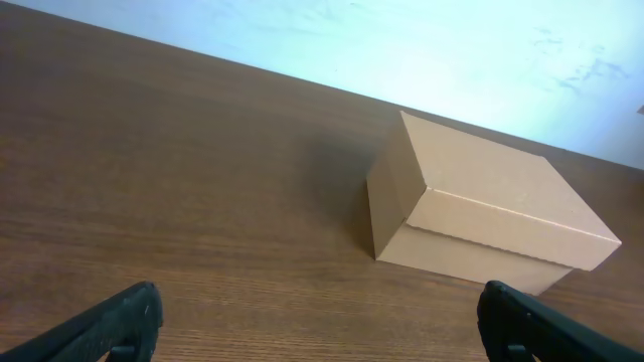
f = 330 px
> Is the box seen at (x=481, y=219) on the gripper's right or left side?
Right
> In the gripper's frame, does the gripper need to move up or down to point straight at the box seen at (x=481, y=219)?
Down
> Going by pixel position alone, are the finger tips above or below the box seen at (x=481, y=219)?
Below
